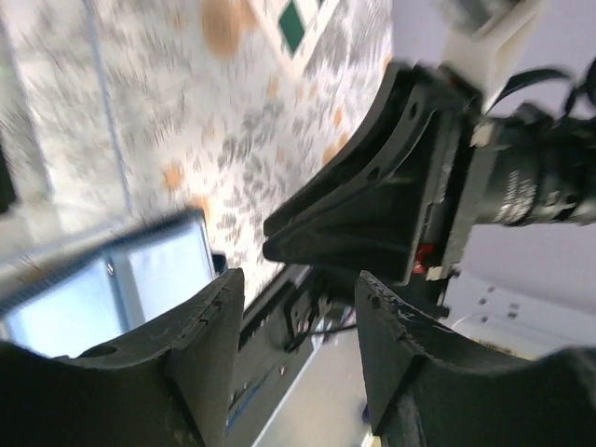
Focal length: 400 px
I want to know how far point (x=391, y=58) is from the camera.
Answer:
Approximately 60.7cm
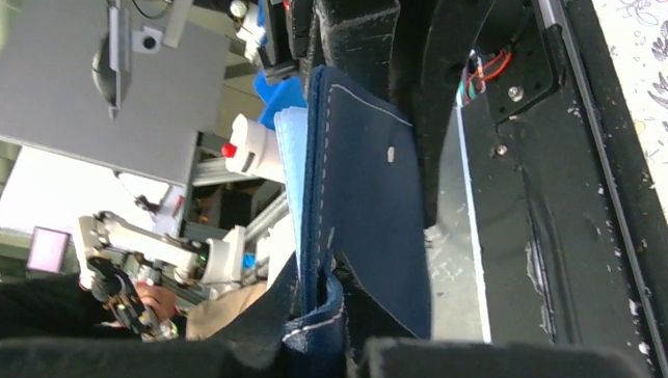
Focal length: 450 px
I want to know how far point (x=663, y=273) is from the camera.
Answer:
Approximately 29.4cm
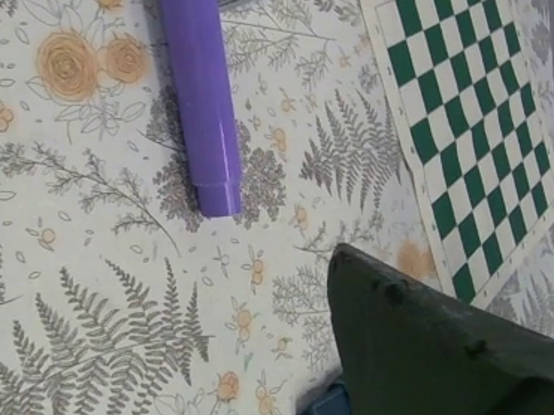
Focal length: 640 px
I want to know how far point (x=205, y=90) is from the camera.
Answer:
Approximately 37.4cm
